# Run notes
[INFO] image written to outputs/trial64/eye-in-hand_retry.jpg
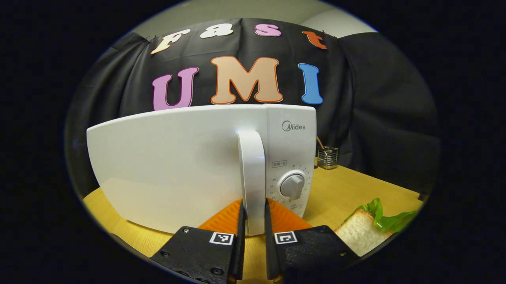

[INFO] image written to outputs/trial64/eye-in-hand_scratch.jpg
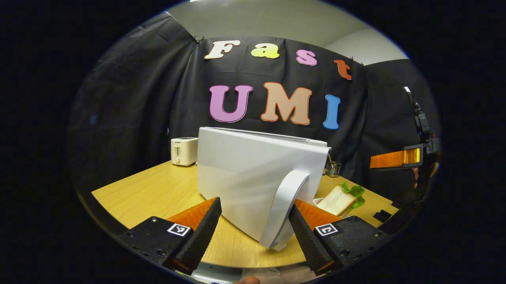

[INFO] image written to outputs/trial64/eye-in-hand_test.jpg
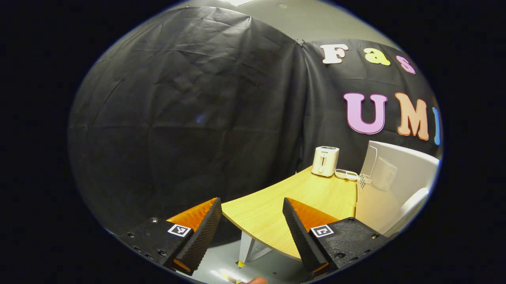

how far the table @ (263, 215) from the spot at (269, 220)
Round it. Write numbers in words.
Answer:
two centimetres
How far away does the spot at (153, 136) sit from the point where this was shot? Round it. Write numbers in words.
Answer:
thirty-five centimetres
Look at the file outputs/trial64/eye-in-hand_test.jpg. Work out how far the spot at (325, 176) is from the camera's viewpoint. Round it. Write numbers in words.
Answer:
fifty-eight centimetres
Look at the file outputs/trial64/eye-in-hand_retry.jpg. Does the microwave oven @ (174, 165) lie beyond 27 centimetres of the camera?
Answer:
no
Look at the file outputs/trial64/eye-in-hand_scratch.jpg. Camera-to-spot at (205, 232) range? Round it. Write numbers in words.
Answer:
eight centimetres
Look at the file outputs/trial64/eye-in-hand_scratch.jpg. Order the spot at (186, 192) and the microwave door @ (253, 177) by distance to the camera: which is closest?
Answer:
the microwave door @ (253, 177)
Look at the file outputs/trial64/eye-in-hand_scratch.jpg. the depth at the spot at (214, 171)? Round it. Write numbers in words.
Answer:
twenty-six centimetres
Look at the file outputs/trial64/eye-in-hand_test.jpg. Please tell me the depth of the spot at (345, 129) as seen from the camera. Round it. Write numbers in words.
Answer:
sixty-six centimetres
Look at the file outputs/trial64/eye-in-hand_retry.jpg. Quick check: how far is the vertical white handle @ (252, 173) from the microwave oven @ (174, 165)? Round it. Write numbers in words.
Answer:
eight centimetres
